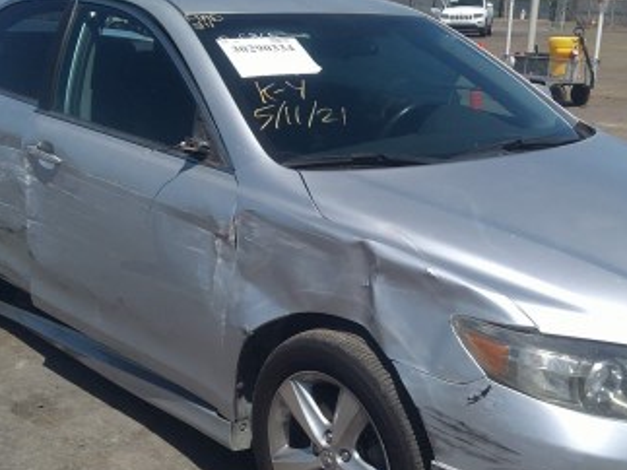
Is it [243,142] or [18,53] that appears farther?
[18,53]

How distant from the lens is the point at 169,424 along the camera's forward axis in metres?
3.91

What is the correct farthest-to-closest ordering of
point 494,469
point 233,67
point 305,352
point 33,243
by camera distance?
point 33,243 → point 233,67 → point 305,352 → point 494,469

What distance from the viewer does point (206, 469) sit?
3.57m

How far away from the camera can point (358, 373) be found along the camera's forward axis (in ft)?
8.51

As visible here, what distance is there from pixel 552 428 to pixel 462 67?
2.11 m

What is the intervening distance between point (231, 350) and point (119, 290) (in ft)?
2.13

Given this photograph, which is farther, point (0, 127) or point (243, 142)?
point (0, 127)

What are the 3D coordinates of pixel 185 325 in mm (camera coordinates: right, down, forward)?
(-426, 302, 3245)

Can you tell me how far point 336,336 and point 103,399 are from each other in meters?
1.78

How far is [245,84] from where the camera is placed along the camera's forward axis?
3.32m

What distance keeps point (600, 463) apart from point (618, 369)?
0.75 ft

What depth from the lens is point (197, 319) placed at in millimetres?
3193

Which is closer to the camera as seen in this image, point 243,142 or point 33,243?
point 243,142

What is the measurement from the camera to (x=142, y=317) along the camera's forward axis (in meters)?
3.44

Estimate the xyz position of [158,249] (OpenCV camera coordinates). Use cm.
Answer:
(-52, 5, 331)

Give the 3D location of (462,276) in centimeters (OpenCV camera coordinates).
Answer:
(38, 11, 245)

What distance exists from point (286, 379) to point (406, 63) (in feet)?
4.96

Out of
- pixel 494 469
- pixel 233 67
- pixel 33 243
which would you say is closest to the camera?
pixel 494 469

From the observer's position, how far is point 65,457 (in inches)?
143

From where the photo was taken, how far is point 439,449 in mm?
2430

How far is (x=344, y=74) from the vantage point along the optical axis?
3.56 m

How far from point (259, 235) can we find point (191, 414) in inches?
29.7
